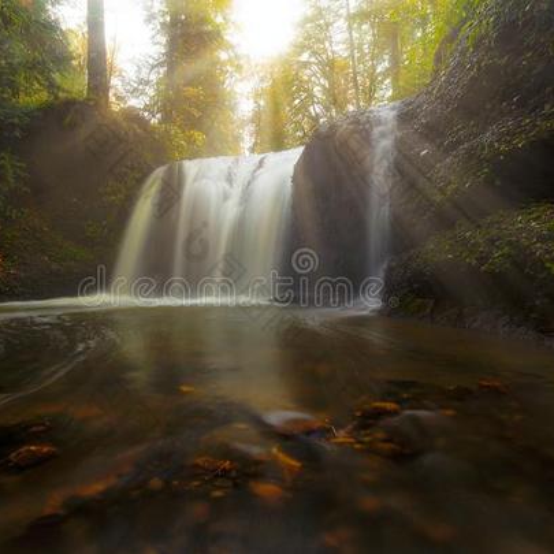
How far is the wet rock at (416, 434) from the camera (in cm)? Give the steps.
Opposite edges: (381, 429), (447, 426)
Real size ≈ 25.3 cm
Size in the image = √((447 − 381)² + (429 − 426)²) = 66 px
Focal length ≈ 410 px
Depth = focal length × real size ÷ size in the image = 410 × 25.3 ÷ 66 = 157.2 cm
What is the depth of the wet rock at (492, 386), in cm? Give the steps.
Opposite edges: (477, 385), (506, 388)
Real size ≈ 15.3 cm
Size in the image = √((506 − 477)² + (388 − 385)²) = 29 px
Depth = focal length × real size ÷ size in the image = 410 × 15.3 ÷ 29 = 216.3 cm
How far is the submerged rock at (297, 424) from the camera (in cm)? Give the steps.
Opposite edges: (263, 420), (329, 424)
Real size ≈ 26.5 cm
Size in the image = √((329 − 263)² + (424 − 420)²) = 66 px
Depth = focal length × real size ÷ size in the image = 410 × 26.5 ÷ 66 = 164.6 cm
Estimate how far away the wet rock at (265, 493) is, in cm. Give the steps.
Opposite edges: (249, 486), (284, 496)
Real size ≈ 10.4 cm
Size in the image = √((284 − 249)² + (496 − 486)²) = 36 px
Depth = focal length × real size ÷ size in the image = 410 × 10.4 ÷ 36 = 118.4 cm
